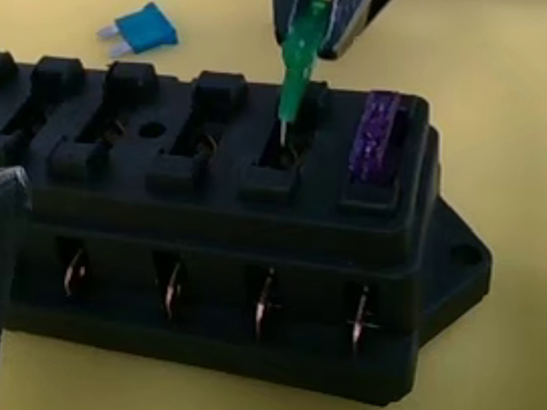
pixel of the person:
Person not found.
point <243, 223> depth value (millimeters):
123
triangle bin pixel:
Not found.
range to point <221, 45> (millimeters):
212
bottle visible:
Nope.
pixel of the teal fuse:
<146, 25>
